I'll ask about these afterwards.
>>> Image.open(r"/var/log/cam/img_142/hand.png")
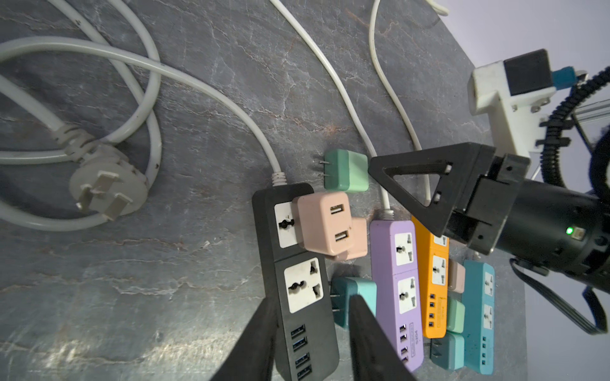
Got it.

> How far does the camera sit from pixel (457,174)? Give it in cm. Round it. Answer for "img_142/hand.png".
16
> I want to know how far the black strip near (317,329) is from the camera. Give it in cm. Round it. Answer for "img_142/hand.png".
18
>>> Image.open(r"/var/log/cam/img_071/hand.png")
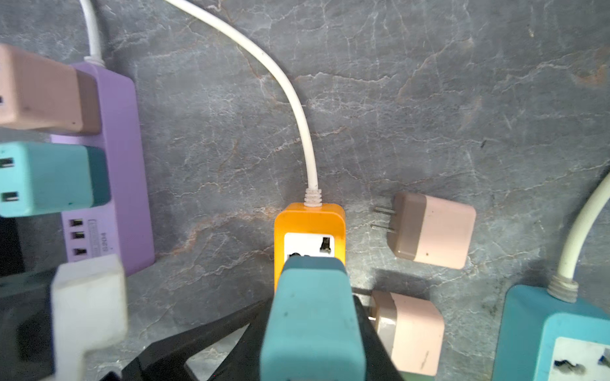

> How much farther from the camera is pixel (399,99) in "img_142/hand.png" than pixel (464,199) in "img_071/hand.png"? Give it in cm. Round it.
17
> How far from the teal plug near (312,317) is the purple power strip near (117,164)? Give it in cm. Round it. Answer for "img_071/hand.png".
20
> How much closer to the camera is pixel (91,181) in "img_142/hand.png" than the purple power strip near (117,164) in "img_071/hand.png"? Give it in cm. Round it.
6
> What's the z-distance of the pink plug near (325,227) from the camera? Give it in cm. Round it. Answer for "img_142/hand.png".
15
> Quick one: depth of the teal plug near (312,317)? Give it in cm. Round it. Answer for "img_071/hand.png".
6
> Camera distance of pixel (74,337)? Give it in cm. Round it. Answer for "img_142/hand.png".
13
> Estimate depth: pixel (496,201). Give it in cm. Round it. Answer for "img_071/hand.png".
16
